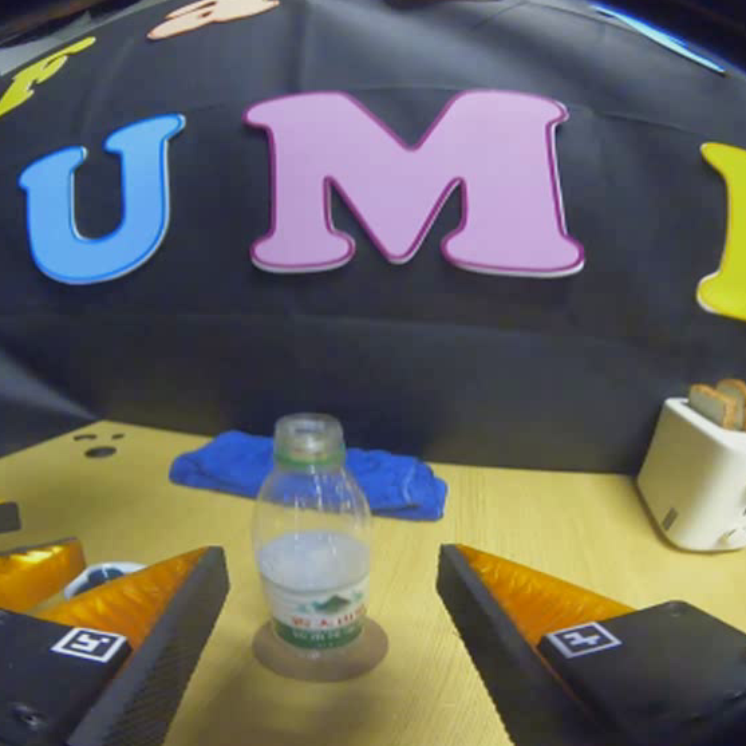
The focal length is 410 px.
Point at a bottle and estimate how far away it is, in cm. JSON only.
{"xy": [311, 505], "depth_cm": 19.1}
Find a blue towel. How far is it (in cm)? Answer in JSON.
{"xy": [222, 468], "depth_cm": 52.1}
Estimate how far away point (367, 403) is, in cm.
56.5
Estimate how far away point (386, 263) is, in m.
0.442
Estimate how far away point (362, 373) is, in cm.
53.9
